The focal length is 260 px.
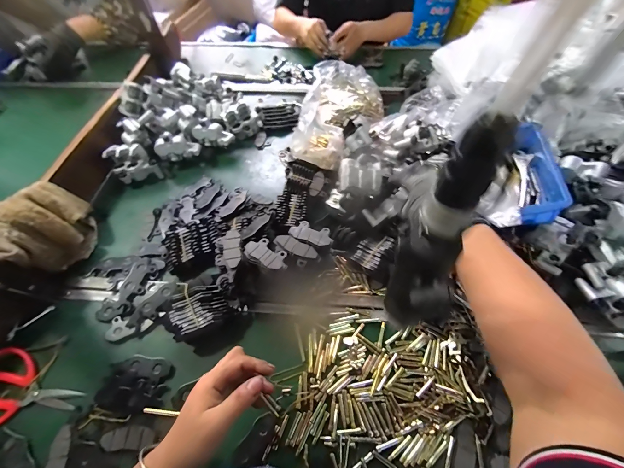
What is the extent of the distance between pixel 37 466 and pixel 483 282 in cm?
60.6

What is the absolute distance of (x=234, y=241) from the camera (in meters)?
0.429

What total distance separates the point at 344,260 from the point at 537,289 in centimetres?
29.2

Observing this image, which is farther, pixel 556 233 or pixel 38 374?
pixel 556 233

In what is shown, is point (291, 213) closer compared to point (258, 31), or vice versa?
point (291, 213)

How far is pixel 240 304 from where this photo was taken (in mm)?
439

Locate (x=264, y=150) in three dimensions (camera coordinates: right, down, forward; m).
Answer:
(-0.122, -0.213, 0.672)

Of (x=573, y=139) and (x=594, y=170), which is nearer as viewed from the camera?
(x=594, y=170)

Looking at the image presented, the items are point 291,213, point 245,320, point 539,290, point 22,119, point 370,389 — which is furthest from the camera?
point 22,119

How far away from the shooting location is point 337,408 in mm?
379

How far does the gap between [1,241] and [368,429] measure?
60.8cm

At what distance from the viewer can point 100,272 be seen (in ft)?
1.621

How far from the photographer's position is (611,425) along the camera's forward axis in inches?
7.31

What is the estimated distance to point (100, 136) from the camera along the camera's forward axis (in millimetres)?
573

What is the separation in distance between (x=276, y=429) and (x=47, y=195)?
0.547m

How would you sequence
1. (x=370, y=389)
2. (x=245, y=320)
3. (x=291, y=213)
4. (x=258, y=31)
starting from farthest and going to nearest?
(x=258, y=31) > (x=291, y=213) > (x=245, y=320) > (x=370, y=389)

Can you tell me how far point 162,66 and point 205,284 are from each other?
2.287ft

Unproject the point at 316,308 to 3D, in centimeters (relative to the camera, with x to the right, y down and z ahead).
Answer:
(0.6, 12.7, 44.7)

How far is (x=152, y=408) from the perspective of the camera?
38.0 cm

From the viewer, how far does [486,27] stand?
0.713 m

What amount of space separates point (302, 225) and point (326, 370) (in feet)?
0.769

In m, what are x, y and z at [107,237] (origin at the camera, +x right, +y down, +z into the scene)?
(-0.421, 0.008, 0.538)

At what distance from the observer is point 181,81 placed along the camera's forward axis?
0.749 meters
